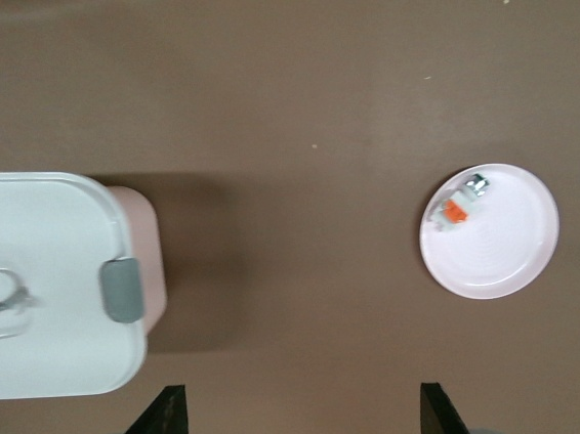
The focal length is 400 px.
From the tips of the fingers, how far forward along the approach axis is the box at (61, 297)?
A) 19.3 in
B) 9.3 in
B) 9.3 in
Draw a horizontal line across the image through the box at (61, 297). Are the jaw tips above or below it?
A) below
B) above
A) below
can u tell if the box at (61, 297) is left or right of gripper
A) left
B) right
A) left
